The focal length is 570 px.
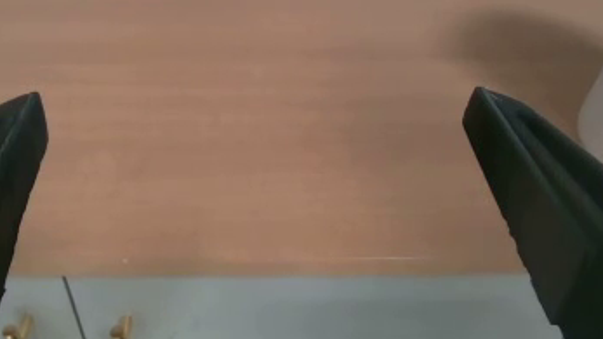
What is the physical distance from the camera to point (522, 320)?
1.648 ft

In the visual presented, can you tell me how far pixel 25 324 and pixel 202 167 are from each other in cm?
18.1

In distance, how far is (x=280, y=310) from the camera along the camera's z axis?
439 mm

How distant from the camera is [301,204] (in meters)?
0.420

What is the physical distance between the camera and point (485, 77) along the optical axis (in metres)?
0.569

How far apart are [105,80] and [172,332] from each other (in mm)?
239

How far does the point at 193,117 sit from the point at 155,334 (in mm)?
183

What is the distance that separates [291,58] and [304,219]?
0.218m

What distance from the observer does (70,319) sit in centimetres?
41.3

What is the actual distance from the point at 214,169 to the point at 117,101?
0.126 metres

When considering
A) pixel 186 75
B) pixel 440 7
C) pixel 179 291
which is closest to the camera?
pixel 179 291

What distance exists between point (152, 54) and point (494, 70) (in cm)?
34.4

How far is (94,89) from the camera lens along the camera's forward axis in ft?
1.636

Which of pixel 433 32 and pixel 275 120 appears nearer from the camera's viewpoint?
pixel 275 120

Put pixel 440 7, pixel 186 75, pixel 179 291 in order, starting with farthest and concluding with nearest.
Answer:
pixel 440 7
pixel 186 75
pixel 179 291

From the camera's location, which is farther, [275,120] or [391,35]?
[391,35]

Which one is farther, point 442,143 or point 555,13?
point 555,13

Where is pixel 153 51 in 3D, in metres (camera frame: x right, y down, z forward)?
(-0.151, -0.122, 0.555)

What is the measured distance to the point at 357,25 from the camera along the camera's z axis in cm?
63.3

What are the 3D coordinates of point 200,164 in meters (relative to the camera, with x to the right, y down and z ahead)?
(-0.080, -0.005, 0.439)

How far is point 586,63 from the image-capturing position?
605mm

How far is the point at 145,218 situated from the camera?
1.289 ft

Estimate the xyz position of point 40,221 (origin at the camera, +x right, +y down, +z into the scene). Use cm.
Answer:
(-18.5, 3.7, 37.9)
